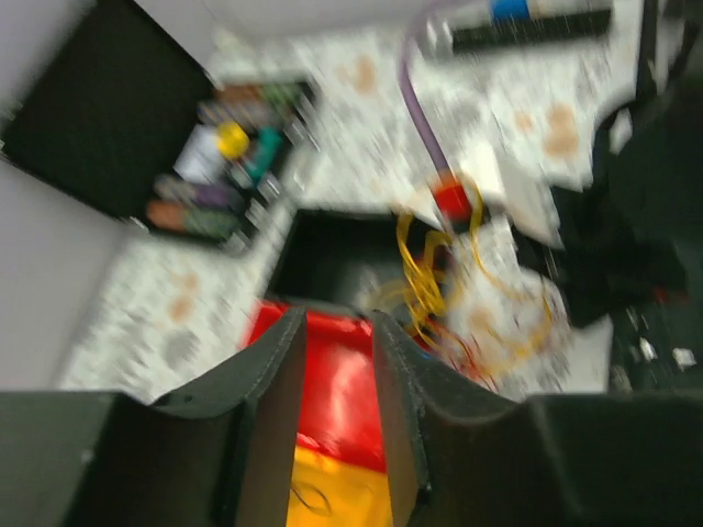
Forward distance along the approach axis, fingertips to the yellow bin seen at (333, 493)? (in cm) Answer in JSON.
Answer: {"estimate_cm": 1.7}
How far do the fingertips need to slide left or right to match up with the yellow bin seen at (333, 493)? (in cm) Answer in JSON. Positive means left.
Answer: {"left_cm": 0.8}
